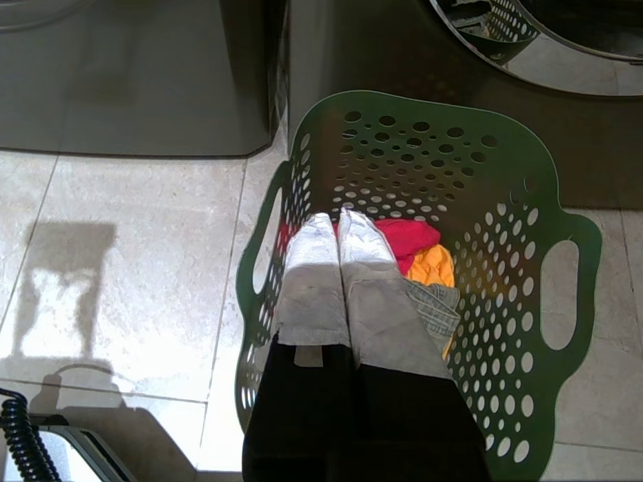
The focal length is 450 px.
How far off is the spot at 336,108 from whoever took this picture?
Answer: ~18.8 in
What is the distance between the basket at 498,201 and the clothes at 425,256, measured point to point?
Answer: ~5.3 in
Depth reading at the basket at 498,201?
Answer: ~21.3 in
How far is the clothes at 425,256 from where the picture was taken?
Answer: ~25.2 in
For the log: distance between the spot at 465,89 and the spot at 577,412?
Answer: ~20.0 in
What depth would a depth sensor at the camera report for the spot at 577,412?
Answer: ~26.7 in
